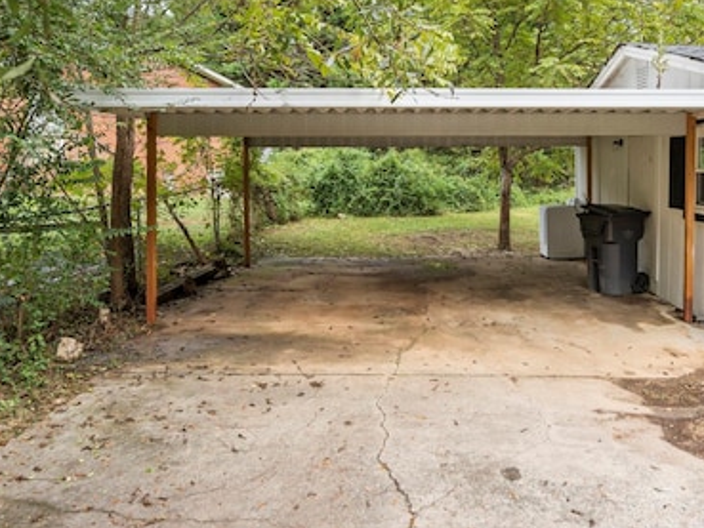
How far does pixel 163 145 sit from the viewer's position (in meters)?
9.80

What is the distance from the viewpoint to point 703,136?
6.15 meters

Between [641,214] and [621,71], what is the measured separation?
222 cm

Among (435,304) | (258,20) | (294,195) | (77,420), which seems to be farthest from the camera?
(294,195)

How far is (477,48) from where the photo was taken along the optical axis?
1055cm

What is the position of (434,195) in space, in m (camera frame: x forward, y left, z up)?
(17.88, -2.36, 1.96)

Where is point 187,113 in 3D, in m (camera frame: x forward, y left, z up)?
(6.33, 1.56, 1.47)

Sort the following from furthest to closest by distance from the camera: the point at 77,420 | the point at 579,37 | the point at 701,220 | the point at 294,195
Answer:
the point at 294,195 → the point at 579,37 → the point at 701,220 → the point at 77,420

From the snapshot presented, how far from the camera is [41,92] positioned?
181 inches

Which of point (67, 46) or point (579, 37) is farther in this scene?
point (579, 37)

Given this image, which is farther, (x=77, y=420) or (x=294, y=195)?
(x=294, y=195)

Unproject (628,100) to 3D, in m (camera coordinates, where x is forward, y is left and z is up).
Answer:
(5.18, -2.39, 1.41)

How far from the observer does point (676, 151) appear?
21.9 ft

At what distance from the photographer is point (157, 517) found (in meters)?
3.14

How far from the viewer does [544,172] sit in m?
12.4

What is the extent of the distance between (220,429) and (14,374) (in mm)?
1778

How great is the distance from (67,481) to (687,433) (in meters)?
3.48

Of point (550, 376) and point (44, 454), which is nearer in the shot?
point (44, 454)

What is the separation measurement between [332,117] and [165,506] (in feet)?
15.8

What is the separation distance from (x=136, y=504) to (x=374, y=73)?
273 centimetres

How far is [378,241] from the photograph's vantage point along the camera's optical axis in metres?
13.6

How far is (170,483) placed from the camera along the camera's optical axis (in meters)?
3.46

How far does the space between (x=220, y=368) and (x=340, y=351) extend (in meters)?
1.03
